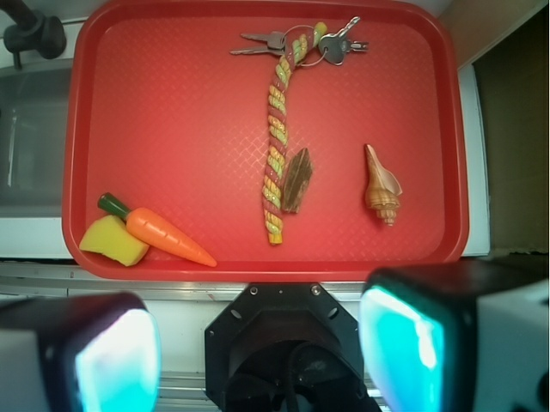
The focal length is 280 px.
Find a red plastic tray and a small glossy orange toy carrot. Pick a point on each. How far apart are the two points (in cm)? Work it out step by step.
Red plastic tray: pixel (173, 104), depth ≈ 29.6 cm
Small glossy orange toy carrot: pixel (168, 235), depth ≈ 26.9 cm
Gap in the image plane ≈ 13.6 cm
Depth gap = 29.6 - 26.9 = 2.7 cm
Distance = sqrt(gap in the image plane^2 + depth gap^2) = sqrt(13.6^2 + 2.7^2) = 13.9 cm
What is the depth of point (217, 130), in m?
0.296
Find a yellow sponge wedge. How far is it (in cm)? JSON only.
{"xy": [112, 242], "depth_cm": 26.1}
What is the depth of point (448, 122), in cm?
29.6
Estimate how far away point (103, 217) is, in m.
0.285
